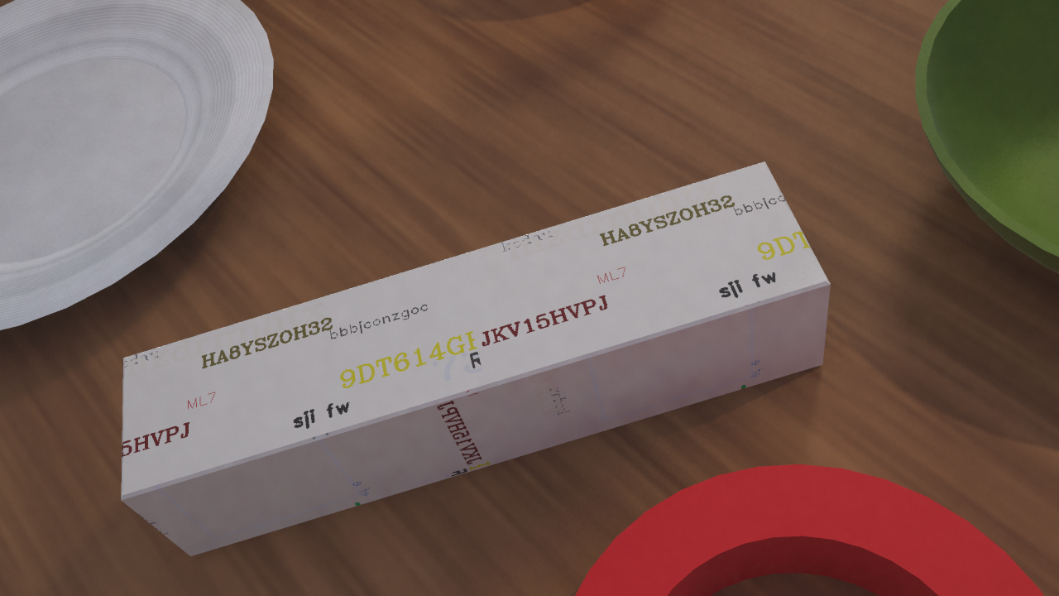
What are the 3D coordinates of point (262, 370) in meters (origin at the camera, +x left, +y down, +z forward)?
(0.071, 0.019, 0.267)

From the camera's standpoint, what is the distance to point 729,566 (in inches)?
9.52

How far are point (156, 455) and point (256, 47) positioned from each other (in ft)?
0.617

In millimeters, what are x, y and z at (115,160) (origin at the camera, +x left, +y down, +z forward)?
(157, -52, 383)

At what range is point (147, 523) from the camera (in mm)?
294

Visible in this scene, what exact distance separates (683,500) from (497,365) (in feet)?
0.185

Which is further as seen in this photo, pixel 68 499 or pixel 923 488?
pixel 68 499

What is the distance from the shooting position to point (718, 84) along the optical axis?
1.157ft

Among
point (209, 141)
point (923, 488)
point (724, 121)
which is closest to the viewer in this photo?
point (923, 488)

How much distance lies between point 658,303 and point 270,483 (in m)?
0.111

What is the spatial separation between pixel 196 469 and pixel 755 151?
199 mm

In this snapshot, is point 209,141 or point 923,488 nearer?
point 923,488

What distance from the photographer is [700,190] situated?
275 mm

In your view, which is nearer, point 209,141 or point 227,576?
point 227,576

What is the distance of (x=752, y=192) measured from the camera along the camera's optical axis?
271mm

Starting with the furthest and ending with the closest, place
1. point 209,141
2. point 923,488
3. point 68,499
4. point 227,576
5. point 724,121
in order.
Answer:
point 209,141, point 724,121, point 68,499, point 227,576, point 923,488

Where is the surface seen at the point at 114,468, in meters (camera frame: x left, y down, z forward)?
(0.126, 0.052, 0.307)

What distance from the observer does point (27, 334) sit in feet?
1.133

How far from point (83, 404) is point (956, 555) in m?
0.258

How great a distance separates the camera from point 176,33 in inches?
16.19

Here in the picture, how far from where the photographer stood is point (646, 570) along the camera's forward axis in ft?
0.768

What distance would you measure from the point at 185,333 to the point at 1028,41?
0.285m

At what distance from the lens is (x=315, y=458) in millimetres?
259
